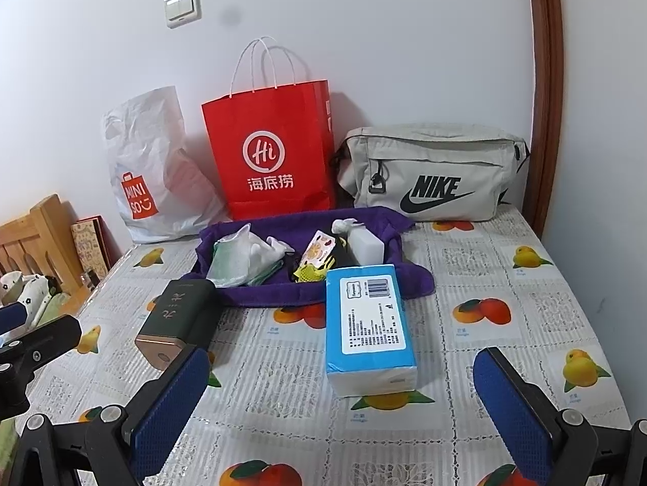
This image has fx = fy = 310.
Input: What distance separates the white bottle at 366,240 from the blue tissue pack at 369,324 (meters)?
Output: Approx. 0.154 meters.
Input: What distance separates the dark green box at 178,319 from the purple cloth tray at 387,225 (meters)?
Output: Approx. 0.359 meters.
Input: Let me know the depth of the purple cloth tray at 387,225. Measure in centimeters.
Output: Approx. 52.9 centimeters.
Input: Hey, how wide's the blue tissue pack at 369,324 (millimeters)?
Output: Approx. 87 millimeters.
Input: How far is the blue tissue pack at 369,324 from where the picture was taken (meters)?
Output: Approx. 0.326 meters.
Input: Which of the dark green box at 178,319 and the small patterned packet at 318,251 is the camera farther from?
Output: The small patterned packet.
